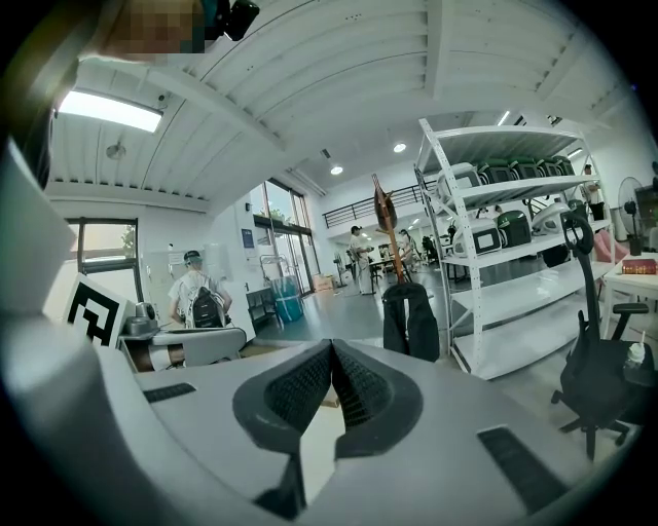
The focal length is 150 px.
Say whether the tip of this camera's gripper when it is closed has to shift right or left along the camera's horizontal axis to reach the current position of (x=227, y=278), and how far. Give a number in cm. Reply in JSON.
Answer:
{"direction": "left", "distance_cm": 174.0}

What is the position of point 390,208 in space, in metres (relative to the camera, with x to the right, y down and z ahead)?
(0.383, -0.371, 0.963)

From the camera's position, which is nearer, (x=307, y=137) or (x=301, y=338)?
(x=307, y=137)

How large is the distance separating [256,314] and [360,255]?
2.689 m

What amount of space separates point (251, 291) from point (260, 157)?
2.541 metres

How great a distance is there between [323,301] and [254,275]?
1862mm

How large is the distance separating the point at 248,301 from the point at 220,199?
1946mm

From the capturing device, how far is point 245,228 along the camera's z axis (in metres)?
3.288

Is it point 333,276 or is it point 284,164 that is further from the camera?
point 333,276

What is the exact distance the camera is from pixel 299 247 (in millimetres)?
5740

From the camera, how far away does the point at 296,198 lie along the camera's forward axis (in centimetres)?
619.7

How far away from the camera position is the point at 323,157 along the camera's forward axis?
525.5 cm

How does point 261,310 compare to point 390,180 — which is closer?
point 261,310

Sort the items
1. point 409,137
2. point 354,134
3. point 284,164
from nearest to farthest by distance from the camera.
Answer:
point 354,134, point 284,164, point 409,137

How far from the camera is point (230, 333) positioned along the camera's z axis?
0.487 ft

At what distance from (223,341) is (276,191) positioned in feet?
19.577

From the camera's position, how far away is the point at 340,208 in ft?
21.456

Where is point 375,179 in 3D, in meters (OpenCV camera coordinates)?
(0.299, -0.585, 0.974)

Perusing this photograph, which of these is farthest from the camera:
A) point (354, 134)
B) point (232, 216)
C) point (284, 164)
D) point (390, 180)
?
point (390, 180)

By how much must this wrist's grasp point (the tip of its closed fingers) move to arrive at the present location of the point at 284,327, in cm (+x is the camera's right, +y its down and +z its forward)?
(-88.2, 112.0, 258.1)

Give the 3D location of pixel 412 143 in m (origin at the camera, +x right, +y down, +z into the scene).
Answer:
(3.171, -4.768, 4.815)

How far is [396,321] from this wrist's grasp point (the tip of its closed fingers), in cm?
88.6

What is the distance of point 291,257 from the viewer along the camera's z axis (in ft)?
17.014

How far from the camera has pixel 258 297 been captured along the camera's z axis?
318.2 cm

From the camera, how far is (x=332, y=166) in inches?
230.95

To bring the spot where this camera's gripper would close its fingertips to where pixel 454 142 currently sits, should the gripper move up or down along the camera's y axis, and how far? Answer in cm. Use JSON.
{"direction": "up", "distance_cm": 93.2}

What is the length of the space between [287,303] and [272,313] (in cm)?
74.5
